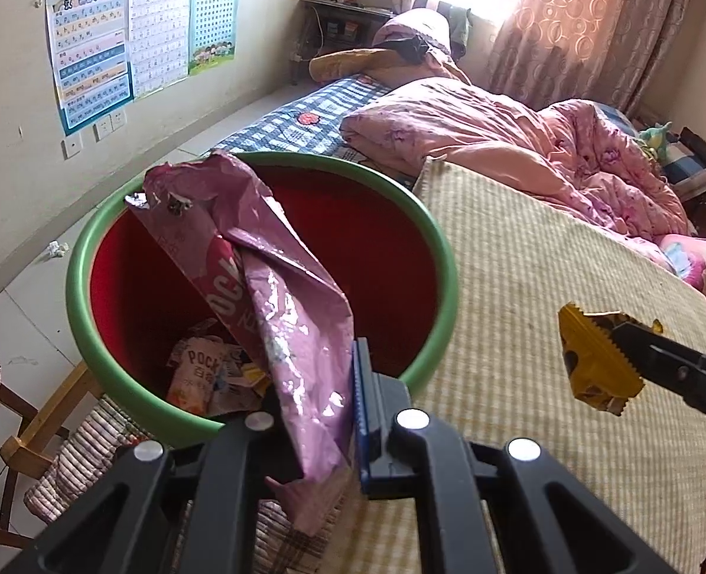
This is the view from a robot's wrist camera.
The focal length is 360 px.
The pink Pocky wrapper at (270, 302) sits 108 mm from the camera.
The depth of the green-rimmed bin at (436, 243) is 237 mm.
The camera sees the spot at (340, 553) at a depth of 156 mm.
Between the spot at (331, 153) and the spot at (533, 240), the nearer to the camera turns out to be the spot at (533, 240).
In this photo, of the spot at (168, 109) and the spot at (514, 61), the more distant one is the spot at (514, 61).
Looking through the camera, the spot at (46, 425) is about 375 mm away.
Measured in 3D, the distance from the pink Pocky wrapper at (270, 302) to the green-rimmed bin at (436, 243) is 156 mm.
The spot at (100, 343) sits 142 mm from the camera.
